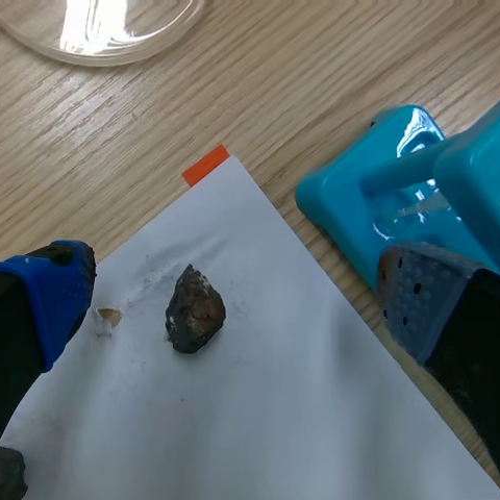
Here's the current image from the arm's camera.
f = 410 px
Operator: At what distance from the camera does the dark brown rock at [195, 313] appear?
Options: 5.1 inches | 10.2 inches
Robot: 5.1 inches
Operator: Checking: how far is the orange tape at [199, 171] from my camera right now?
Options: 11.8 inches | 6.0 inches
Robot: 6.0 inches
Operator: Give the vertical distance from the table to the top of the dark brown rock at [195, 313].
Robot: 0.8 inches.
